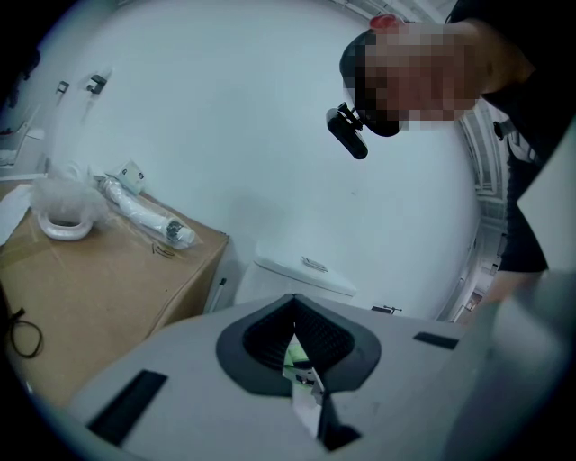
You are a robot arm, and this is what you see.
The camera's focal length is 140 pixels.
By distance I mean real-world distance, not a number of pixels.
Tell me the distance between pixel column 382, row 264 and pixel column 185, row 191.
Around 101 centimetres.
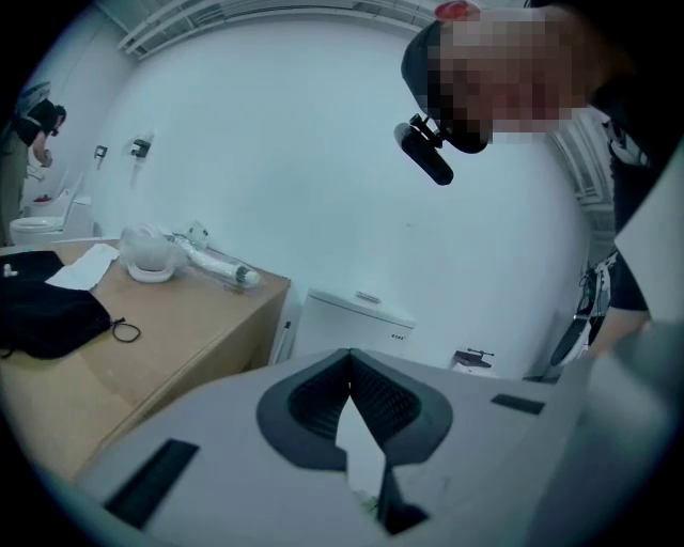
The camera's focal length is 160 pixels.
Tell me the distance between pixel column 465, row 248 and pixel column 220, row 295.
Around 98 centimetres.
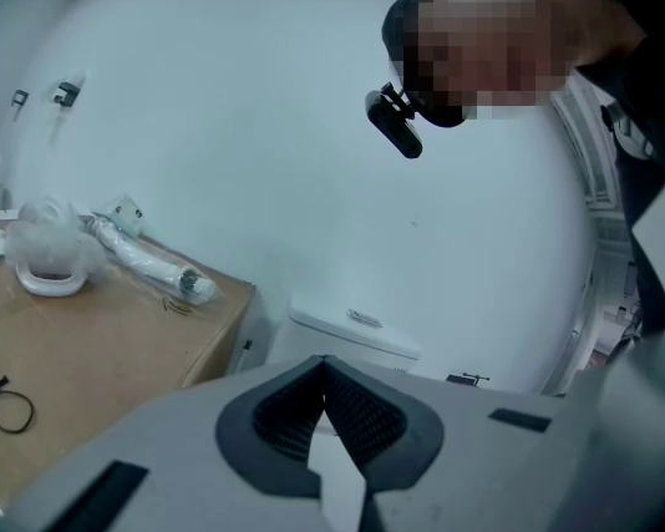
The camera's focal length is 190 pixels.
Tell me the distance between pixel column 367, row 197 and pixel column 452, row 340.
Around 71 centimetres.
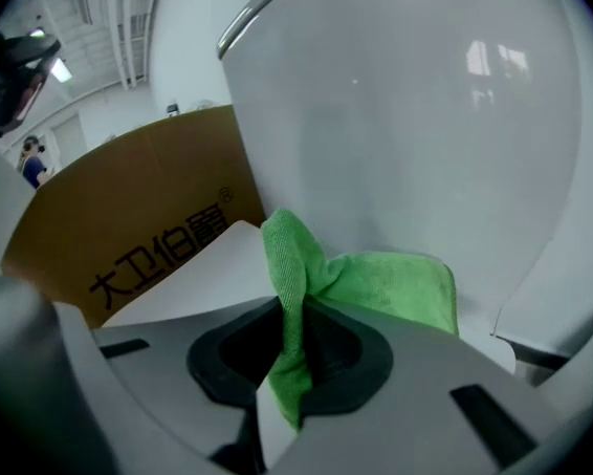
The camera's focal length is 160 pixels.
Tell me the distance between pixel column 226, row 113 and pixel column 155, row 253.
Around 32 centimetres.
